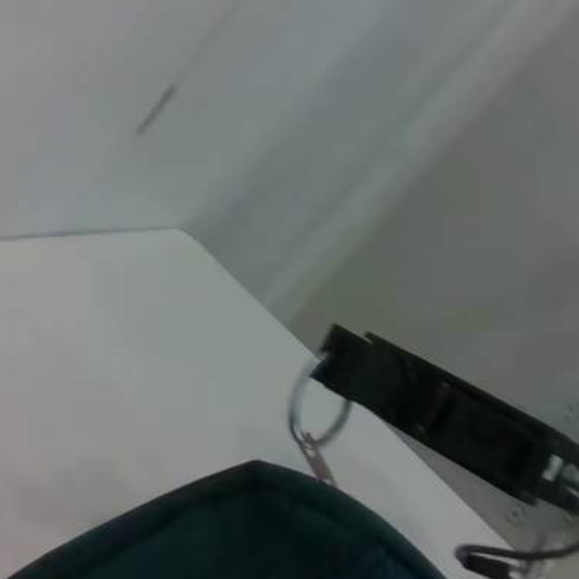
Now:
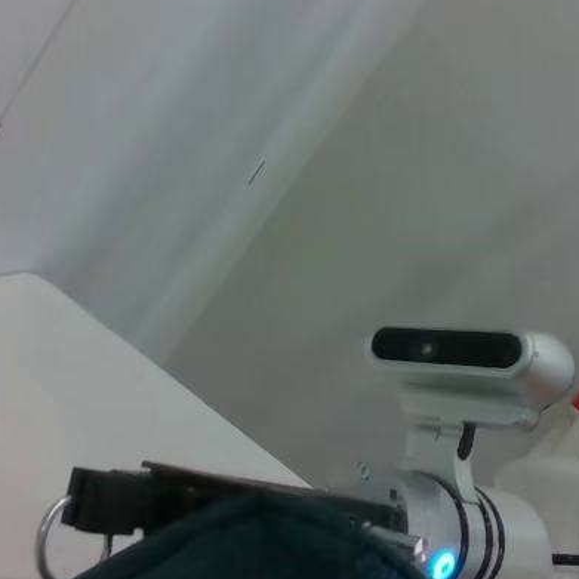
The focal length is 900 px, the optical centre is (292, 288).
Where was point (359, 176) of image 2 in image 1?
[495, 165]
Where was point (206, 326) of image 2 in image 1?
[325, 300]
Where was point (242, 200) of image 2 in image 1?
[377, 179]
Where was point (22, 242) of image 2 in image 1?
[175, 200]
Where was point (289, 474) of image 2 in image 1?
[405, 454]
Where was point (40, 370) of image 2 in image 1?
[182, 324]
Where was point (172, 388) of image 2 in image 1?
[299, 356]
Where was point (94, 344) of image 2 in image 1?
[230, 305]
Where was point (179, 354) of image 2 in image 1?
[296, 325]
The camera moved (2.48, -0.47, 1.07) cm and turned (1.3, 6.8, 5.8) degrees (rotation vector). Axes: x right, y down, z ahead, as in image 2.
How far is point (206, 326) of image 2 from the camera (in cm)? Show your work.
Same point in image 1: (325, 300)
Lens distortion: small
Without the rotation = (325, 300) rotated by (-1.3, -6.8, -5.8) degrees = (220, 322)
Shift in x = 220 - 206 = 14 px
Pixels from centre = 220 - 292 = -72 px
Depth = (focal length · move right - pixels from centre · move ahead) / shift = (900 · 2.48 - (-72) · 1.07) / 14 = (2232 - (-77.04)) / 14 = 2309.04 / 14 = 164.9 cm
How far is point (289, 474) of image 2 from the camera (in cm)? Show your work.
Same point in image 1: (405, 454)
Lens distortion: small
Without the rotation = (405, 454) rotated by (-1.3, -6.8, -5.8) degrees = (315, 467)
Shift in x = 315 - 289 = 26 px
Pixels from centre = 315 - 292 = 23 px
Depth = (focal length · move right - pixels from centre · move ahead) / shift = (900 · 2.48 - 23 · 1.07) / 26 = (2232 - 24.61) / 26 = 2207.39 / 26 = 84.9 cm
